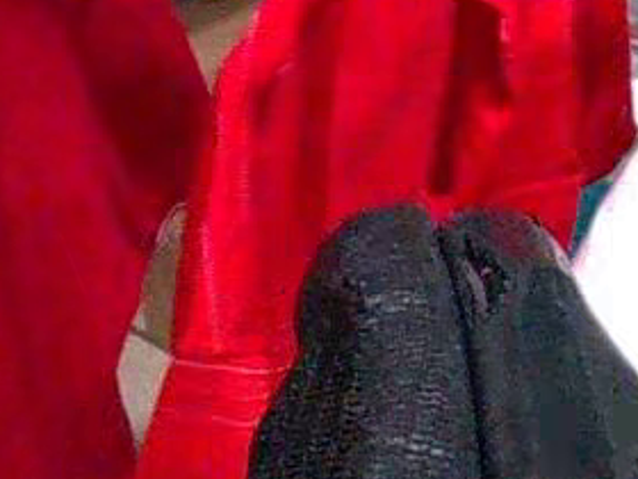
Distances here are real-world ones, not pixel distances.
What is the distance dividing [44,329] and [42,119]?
10.6 centimetres

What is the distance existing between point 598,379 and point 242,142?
0.532ft

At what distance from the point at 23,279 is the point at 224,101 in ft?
0.852

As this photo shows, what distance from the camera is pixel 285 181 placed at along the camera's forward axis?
23.8cm

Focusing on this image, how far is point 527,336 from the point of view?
0.070 meters

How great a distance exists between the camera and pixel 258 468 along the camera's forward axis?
2.72 inches

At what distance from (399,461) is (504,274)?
2.4 cm

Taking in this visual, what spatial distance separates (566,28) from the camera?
0.400 m

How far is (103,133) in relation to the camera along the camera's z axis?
45.3 centimetres

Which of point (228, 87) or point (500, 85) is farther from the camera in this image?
point (500, 85)

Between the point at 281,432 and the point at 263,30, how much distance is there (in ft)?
0.550

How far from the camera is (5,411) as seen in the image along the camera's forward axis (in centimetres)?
46.2

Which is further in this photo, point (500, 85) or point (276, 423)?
point (500, 85)

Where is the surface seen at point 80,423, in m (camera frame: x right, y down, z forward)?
(-0.125, 0.096, 0.501)

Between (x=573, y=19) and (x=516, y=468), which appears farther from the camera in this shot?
(x=573, y=19)

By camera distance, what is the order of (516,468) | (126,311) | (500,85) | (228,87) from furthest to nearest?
(126,311) → (500,85) → (228,87) → (516,468)

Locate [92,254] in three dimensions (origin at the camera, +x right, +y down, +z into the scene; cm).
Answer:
(-11.3, 0.7, 46.9)

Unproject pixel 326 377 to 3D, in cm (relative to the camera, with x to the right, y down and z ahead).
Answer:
(0.1, 1.0, 6.9)

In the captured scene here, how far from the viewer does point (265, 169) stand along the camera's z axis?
23.2 centimetres

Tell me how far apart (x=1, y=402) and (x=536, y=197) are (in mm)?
274

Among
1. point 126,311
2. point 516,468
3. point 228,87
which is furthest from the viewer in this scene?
point 126,311

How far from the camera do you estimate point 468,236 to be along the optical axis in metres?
0.087

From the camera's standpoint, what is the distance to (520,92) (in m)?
0.376
